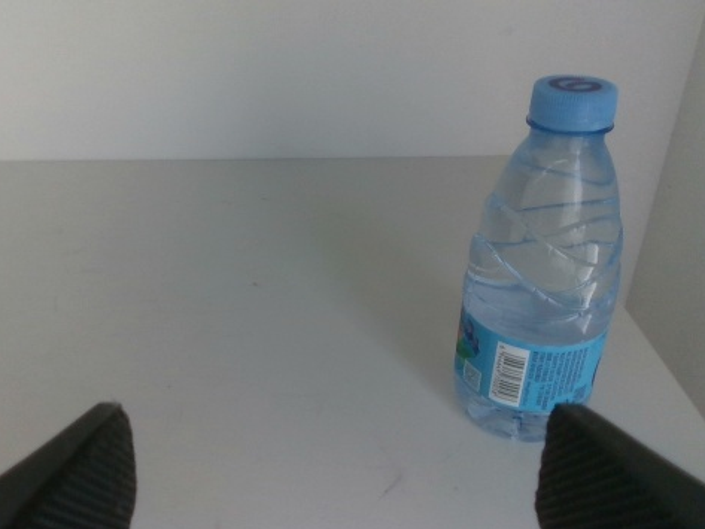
1. Between the bottle located at [541, 277] and the image centre, which has the larger pixel x-coordinate, the object or the centre?
the object
2. If this picture were projected onto a screen, which side would the bottle located at [541, 277] be on for the audience in front: right or left?
right
3. If this image loads line by line from the bottom up, which of the blue cap located at [571, 99] or the bottle located at [541, 277] appears on screen first?
the bottle
